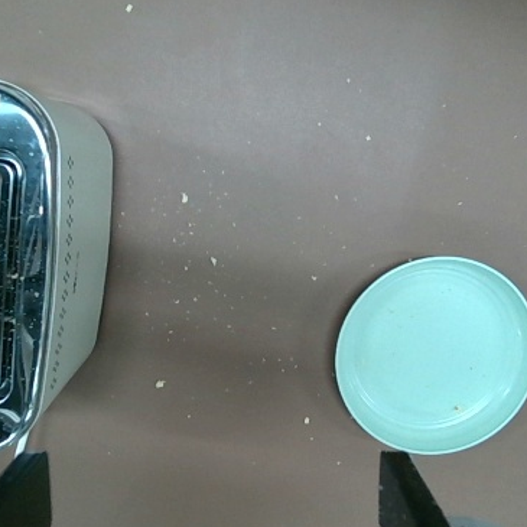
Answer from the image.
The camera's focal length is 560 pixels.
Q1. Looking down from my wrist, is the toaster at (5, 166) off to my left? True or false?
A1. True

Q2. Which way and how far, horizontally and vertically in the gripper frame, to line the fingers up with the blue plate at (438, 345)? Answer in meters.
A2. The gripper should go 0.194 meters right and 0.064 meters down.

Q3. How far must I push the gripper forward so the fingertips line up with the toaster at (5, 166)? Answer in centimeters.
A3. I'd say 18.6 centimeters.

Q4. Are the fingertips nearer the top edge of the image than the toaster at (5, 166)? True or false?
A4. False.

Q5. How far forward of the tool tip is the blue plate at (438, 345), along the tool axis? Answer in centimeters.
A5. The blue plate at (438, 345): 38.3 centimeters.

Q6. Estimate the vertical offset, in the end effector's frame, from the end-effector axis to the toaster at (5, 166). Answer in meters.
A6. In gripper coordinates, the vertical correction needed to align with the toaster at (5, 166) is 0.098 meters up.

